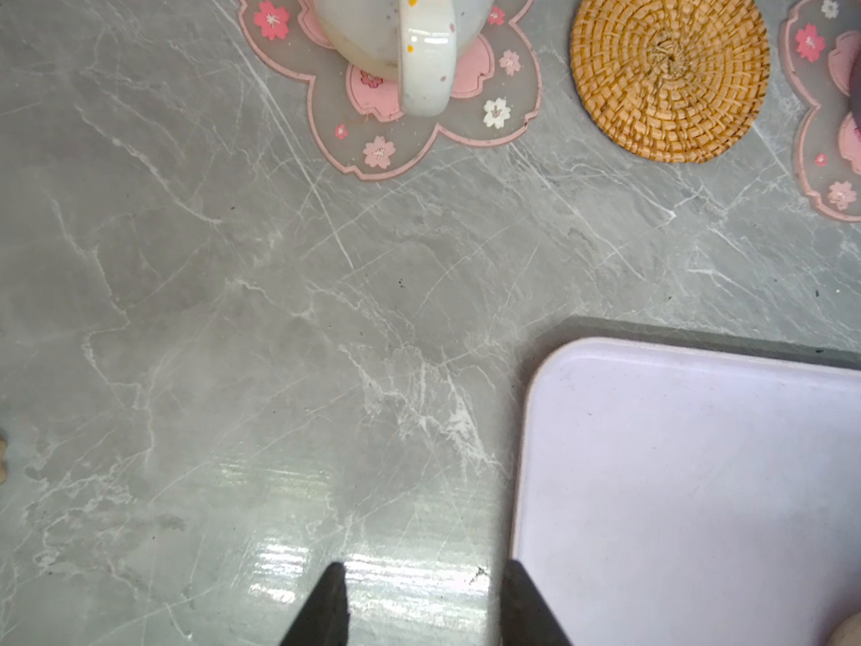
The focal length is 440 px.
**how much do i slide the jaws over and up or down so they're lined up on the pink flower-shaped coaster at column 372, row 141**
left: 3 cm and up: 7 cm

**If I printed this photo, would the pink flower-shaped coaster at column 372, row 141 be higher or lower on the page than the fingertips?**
higher

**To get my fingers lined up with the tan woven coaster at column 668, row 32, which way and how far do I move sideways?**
right: 13 cm

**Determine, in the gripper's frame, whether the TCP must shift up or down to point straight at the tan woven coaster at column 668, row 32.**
up

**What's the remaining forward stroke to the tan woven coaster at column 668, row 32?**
21 cm

